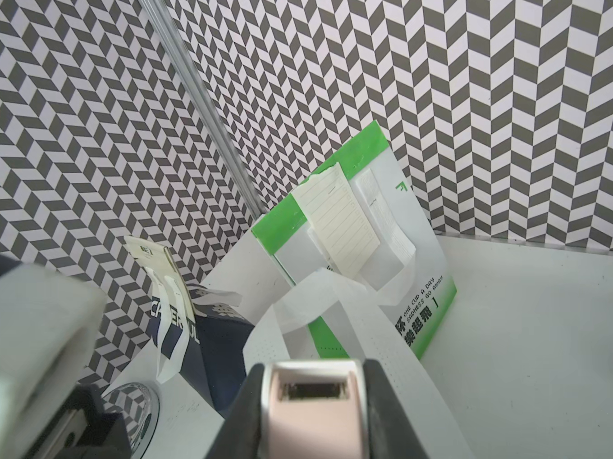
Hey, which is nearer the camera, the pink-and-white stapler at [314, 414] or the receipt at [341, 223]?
The pink-and-white stapler.
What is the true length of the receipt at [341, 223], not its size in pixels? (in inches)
4.5 inches.
